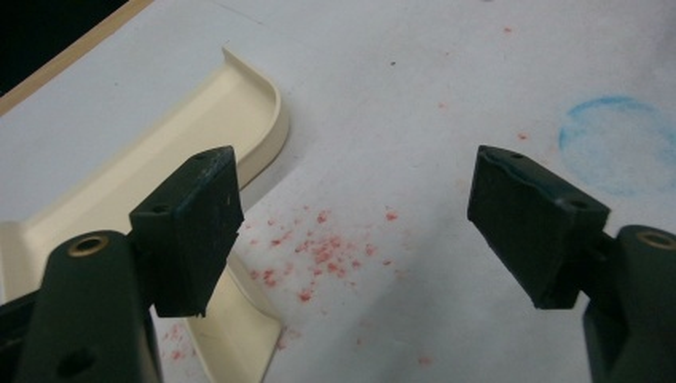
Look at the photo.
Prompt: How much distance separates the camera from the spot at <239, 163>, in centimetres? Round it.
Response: 17

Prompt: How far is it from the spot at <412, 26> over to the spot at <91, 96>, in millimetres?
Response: 257

